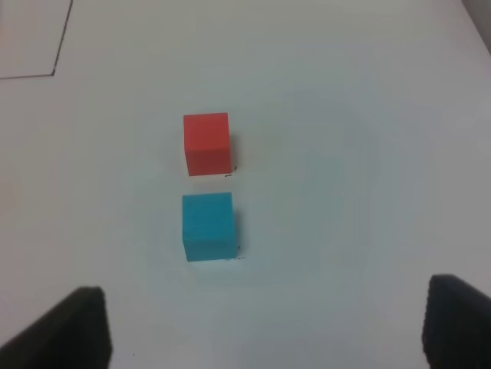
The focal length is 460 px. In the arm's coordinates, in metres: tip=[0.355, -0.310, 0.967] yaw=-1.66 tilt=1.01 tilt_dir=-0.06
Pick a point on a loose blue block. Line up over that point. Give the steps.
Loose blue block: pixel (208, 224)
Spot straight below the gripper: below the image
Error right in the image: about -0.043 m
Error up in the image: about 0.140 m
Image right, in the arm's axes = (cos(yaw), sin(yaw)) = (cos(-1.66), sin(-1.66)) = (-0.089, -0.996)
Image up, in the arm's axes = (-sin(yaw), cos(yaw)) = (0.996, -0.089)
Move = error right * image right + error up * image up = -0.043 * (-0.089, -0.996) + 0.140 * (0.996, -0.089) = (0.143, 0.030) m
New position = tip + move = (0.355, -0.310) + (0.143, 0.030) = (0.498, -0.280) m
Distance to move = sqrt(0.143^2 + 0.030^2) = 0.146 m
Lined up before moving (within 0.02 m)? 0.146 >= 0.02, so no
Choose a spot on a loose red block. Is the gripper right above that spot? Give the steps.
Loose red block: pixel (208, 143)
Spot straight below the gripper: below the image
Error right in the image: about -0.045 m
Error up in the image: about 0.220 m
Image right, in the arm's axes = (cos(yaw), sin(yaw)) = (cos(-1.66), sin(-1.66)) = (-0.089, -0.996)
Image up, in the arm's axes = (-sin(yaw), cos(yaw)) = (0.996, -0.089)
Move = error right * image right + error up * image up = -0.045 * (-0.089, -0.996) + 0.220 * (0.996, -0.089) = (0.223, 0.025) m
New position = tip + move = (0.355, -0.310) + (0.223, 0.025) = (0.578, -0.285) m
Distance to move = sqrt(0.223^2 + 0.025^2) = 0.224 m
Lined up (within 0.02 m)? 0.224 >= 0.02, so no
